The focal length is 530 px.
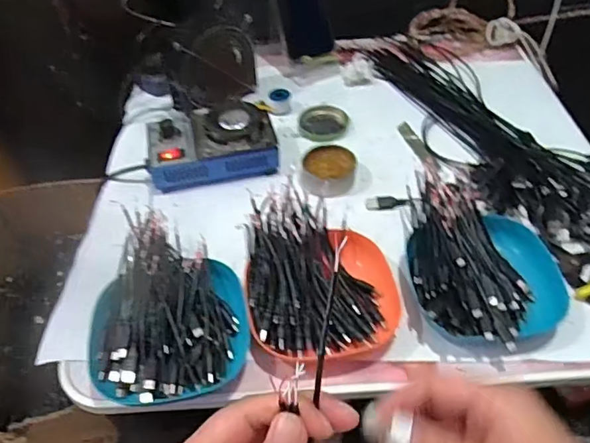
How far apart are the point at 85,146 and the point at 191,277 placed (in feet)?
1.65

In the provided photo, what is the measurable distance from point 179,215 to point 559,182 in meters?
0.43

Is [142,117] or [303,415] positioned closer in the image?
[303,415]

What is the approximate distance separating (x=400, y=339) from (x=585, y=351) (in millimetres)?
166

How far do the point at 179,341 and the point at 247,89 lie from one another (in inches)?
15.78

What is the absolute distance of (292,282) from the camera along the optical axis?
0.49 m

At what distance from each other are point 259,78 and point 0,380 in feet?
2.11

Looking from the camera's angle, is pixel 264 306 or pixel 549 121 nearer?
pixel 264 306

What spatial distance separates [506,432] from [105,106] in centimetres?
76.5

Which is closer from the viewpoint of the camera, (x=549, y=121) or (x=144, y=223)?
(x=144, y=223)

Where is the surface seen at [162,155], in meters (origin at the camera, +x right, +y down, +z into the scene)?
(-0.153, -0.076, 0.605)

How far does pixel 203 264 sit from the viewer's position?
1.671 feet

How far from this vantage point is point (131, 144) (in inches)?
26.83

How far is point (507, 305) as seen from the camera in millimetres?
474

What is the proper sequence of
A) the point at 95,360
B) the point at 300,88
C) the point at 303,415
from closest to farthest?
the point at 303,415
the point at 95,360
the point at 300,88

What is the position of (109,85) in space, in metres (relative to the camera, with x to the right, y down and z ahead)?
(-0.293, -0.215, 0.831)

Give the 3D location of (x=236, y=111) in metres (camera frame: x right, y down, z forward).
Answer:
(-0.069, -0.130, 0.620)

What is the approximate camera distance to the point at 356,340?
464 mm

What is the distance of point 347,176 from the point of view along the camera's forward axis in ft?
2.00

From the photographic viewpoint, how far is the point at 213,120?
0.62 metres

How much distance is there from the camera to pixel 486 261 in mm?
493

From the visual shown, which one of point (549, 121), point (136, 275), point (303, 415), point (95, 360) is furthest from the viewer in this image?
point (549, 121)

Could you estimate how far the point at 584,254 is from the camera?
532 mm
